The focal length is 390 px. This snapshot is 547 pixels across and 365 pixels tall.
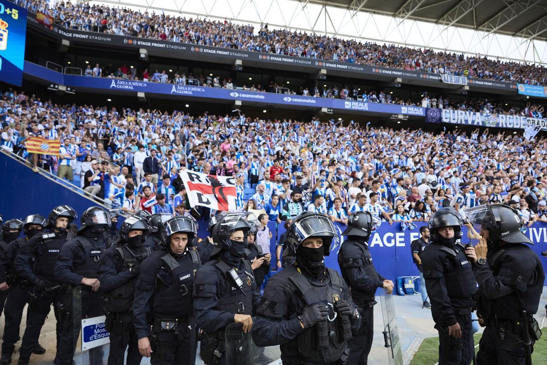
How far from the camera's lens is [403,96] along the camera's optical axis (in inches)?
1502

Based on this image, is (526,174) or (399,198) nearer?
(399,198)

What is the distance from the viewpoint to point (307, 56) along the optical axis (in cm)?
3250

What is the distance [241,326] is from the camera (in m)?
3.03

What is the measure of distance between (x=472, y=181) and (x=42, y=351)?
1562 centimetres

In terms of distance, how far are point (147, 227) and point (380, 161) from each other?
15.6 meters

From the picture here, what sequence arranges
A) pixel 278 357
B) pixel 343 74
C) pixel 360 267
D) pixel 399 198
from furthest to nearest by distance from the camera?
pixel 343 74 → pixel 399 198 → pixel 360 267 → pixel 278 357

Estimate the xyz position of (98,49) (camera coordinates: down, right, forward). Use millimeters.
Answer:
(-9572, -12593, 28031)

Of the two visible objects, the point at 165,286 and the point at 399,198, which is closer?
the point at 165,286

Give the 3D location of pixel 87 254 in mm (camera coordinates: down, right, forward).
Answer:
(990, -2552, 5332)

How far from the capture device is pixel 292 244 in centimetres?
282

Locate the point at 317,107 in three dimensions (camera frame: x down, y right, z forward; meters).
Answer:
(-6.18, 3.63, 32.09)

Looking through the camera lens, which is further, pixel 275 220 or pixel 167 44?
pixel 167 44

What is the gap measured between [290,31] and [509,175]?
25627mm

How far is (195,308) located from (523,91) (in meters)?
42.6

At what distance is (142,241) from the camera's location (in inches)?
199

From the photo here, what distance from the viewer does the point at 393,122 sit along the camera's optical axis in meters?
35.8

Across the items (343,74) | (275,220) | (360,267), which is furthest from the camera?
(343,74)

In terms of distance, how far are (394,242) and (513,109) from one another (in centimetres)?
3654

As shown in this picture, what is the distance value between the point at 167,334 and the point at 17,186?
10695mm

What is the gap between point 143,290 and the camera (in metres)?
3.84

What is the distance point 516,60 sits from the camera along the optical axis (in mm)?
46312

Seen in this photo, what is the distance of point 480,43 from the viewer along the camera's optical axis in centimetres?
4494
